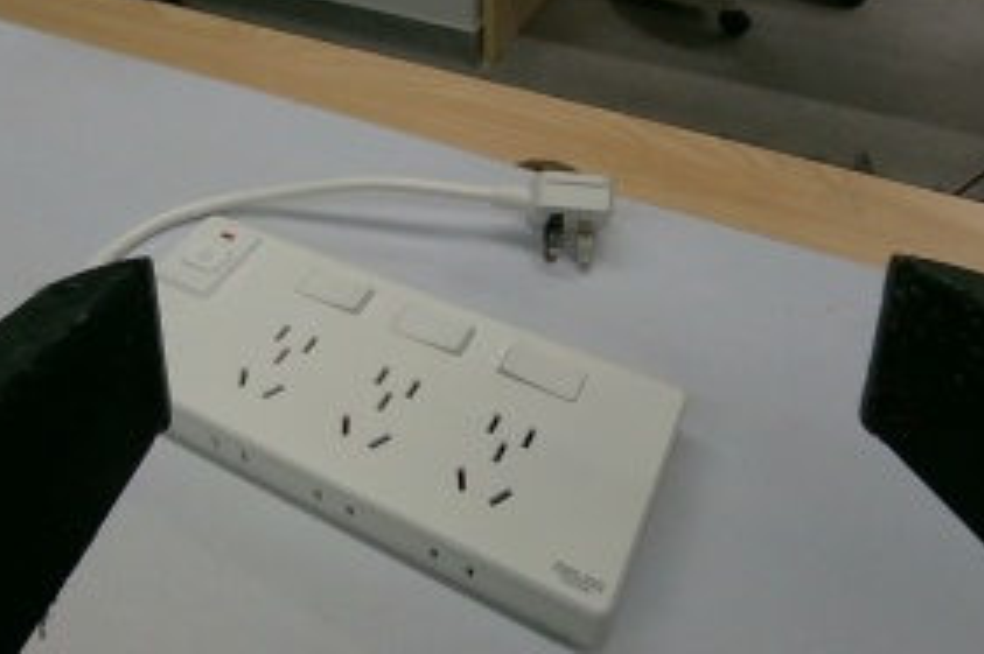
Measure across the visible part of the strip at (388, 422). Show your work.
Physical span ≈ 9.0 cm
Edge pixels: (348, 529), (436, 297)
Span in pixels = sqrt((436 - 348)^2 + (529 - 297)^2) = 248 px
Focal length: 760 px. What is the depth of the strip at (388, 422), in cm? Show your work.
Depth = focal length * physical span / span in pixels = 760 * 9.0 / 248 = 27.6 cm
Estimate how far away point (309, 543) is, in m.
0.253
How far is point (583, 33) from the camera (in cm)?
179.5
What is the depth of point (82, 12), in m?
0.588
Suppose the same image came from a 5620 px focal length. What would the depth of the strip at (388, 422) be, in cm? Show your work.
Depth = focal length * physical span / span in pixels = 5620 * 9.0 / 248 = 204.0 cm
